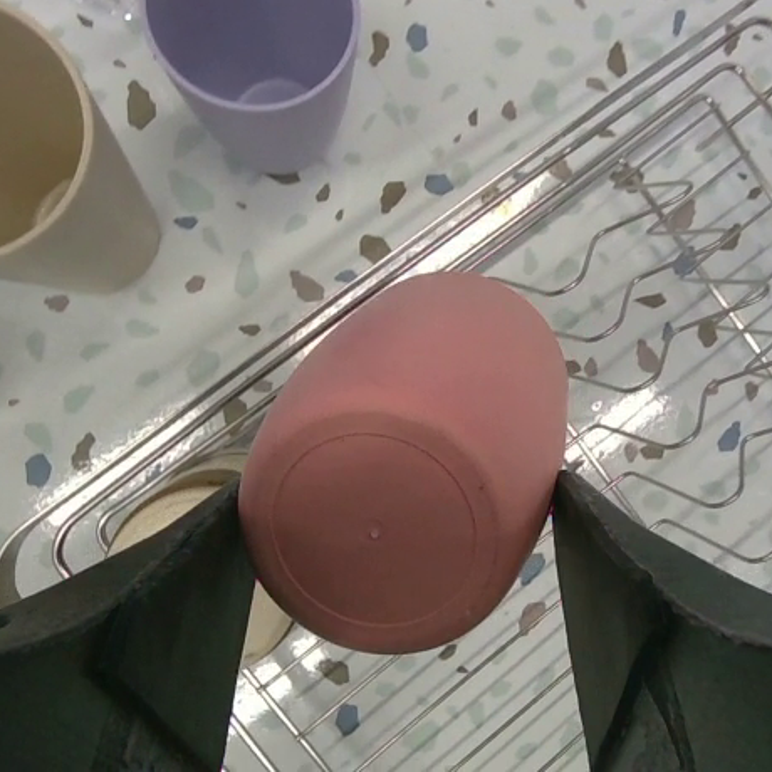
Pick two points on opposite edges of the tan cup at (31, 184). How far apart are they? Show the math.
True size ≈ 8.4 cm
Opposite edges: (31, 20), (31, 281)
Size in pixels = 281 − 20 = 261 px
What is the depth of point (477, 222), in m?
0.35
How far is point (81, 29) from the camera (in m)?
0.33
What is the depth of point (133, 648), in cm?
7.8
